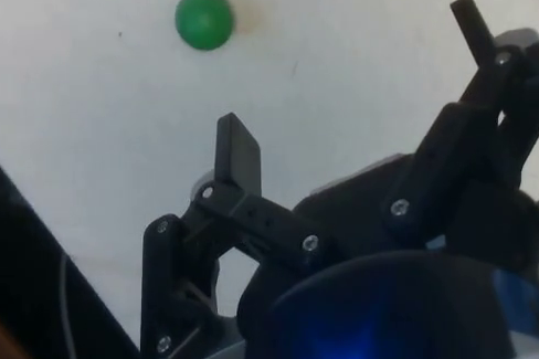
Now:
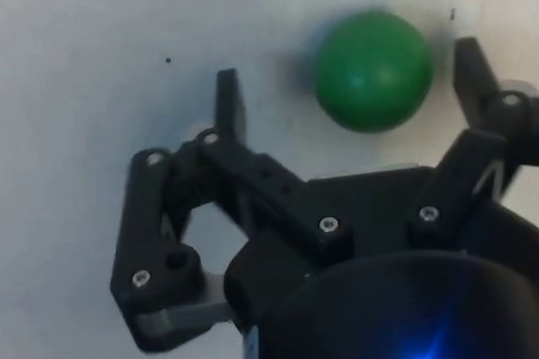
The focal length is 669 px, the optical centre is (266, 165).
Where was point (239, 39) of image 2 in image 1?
[148, 14]
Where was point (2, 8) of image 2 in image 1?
[38, 24]
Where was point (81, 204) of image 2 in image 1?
[107, 127]
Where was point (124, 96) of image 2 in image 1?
[106, 58]
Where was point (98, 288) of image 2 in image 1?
[134, 181]
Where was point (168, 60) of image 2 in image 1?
[119, 33]
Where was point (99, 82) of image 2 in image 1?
[92, 52]
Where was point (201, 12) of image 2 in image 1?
[125, 4]
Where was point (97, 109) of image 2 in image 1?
[96, 68]
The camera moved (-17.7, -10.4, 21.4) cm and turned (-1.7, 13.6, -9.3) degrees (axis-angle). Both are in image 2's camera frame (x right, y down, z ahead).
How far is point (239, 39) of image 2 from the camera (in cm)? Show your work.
Match in image 1: (148, 14)
Lens distortion: small
Without the rotation = (148, 14) rotated by (1.7, -13.6, 9.3) degrees = (4, -50)
Disparity in x = 4 − 239 = -235 px
Pixels from centre = 4 − 266 = -262 px
Depth = (focal length × move right − pixels from centre × move ahead) / disparity = (669 × (-17.7) − (-262) × 21.4) / (-235) = (-11841.3 − (-5606.8)) / (-235) = -6234.5 / (-235) = 26.5 cm
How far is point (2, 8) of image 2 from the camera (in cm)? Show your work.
Match in image 1: (38, 24)
Lens distortion: small
Without the rotation = (38, 24) rotated by (1.7, -13.6, 9.3) degrees = (-128, -68)
Disparity in x = -128 − 2 = -130 px
Pixels from centre = -128 − 266 = -394 px
Depth = (focal length × move right − pixels from centre × move ahead) / disparity = (669 × (-17.7) − (-394) × 21.4) / (-130) = (-11841.3 − (-8431.6)) / (-130) = -3409.7 / (-130) = 26.2 cm
